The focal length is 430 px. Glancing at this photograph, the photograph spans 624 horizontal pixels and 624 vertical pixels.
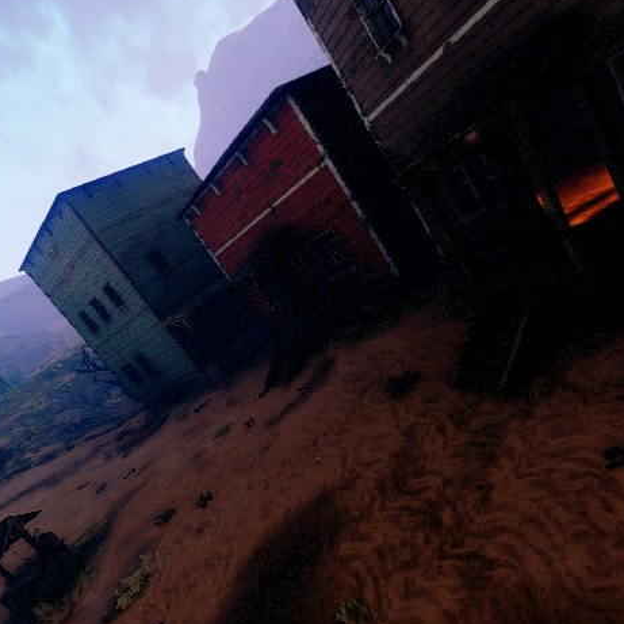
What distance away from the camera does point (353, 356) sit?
1209cm

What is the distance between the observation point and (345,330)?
14.6 m

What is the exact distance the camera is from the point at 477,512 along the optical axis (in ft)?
17.0

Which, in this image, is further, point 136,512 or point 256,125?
point 256,125

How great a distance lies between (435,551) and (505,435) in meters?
2.04

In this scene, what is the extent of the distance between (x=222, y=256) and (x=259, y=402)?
727 centimetres

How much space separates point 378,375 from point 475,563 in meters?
5.86

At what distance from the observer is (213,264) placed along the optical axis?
80.1 feet

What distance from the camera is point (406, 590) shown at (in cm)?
475

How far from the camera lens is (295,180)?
1408 centimetres

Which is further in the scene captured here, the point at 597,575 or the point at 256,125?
the point at 256,125

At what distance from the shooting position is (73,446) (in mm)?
27504

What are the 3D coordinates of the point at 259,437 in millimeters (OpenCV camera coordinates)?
(-1471, 3480, 11542)

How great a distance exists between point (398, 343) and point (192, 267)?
50.7ft

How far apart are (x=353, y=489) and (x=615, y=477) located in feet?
12.2

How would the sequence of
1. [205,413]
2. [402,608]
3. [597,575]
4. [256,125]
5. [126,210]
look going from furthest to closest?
1. [126,210]
2. [205,413]
3. [256,125]
4. [402,608]
5. [597,575]

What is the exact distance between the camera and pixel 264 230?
638 inches

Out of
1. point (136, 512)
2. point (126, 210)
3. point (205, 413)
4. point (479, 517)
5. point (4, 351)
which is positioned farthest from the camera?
point (4, 351)

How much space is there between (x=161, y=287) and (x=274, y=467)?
14.6 meters

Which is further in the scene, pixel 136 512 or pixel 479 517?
pixel 136 512

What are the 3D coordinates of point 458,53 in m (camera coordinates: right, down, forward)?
(2.60, -4.60, 8.53)

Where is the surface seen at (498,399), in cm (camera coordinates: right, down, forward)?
(297, 143, 696)

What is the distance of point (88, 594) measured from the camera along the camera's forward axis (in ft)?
30.2
